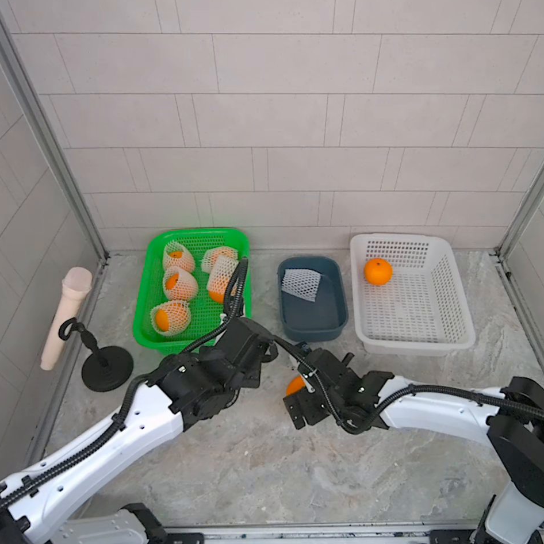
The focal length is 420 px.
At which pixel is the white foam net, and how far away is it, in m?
(302, 283), 1.088 m
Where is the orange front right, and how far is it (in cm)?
(378, 271), 112.2 cm
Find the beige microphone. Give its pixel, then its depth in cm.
(76, 281), 76.3 cm
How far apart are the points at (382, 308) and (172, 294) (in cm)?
53.6
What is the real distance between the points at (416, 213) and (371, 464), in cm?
67.5
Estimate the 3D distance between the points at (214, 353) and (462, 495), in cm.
58.6
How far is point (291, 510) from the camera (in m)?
0.796
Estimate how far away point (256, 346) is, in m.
0.572
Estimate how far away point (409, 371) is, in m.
0.986
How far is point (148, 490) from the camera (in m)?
0.813
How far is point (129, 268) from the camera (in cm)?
118.4
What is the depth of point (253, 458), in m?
0.856
